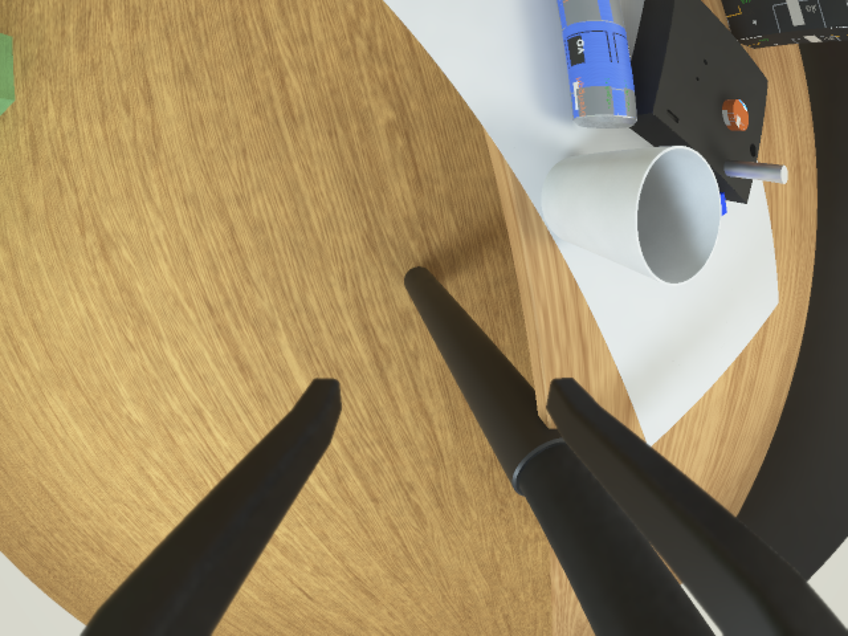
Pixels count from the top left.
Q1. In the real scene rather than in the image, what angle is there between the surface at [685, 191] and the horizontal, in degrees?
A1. 88°

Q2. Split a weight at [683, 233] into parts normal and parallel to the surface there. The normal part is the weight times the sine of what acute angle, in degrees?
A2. 2°

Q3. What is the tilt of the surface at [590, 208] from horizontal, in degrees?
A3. 88°

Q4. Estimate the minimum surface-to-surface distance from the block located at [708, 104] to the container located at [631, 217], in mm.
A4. 48 millimetres

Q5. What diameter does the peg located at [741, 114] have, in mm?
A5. 32 millimetres

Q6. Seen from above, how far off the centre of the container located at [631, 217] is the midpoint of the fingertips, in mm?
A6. 173 millimetres

